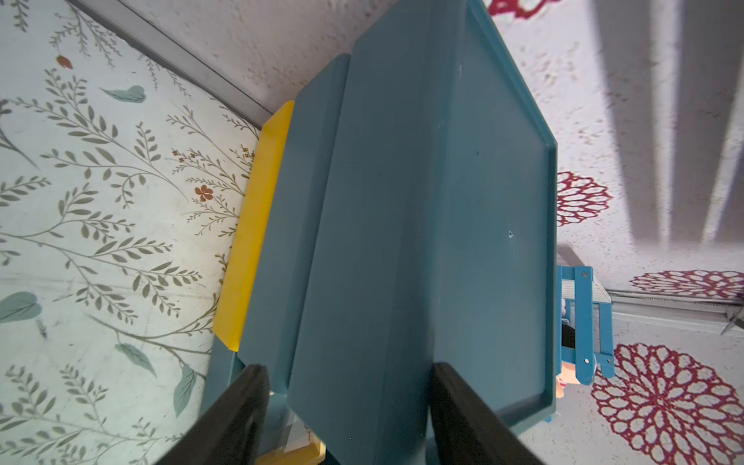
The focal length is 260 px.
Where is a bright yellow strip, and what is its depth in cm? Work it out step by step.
Pixel: (228, 326)
Opposite edges: (224, 343), (281, 108)
Apparent span = √((281 − 224)² + (343 − 108)²) = 242 px
True span ≈ 19.2 cm
Distance from the camera = focal length × true span / apparent span = 260 × 19.2 / 242 = 20.6 cm
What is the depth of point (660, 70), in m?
0.189
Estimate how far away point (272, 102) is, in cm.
29.9
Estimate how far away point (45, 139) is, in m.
0.183
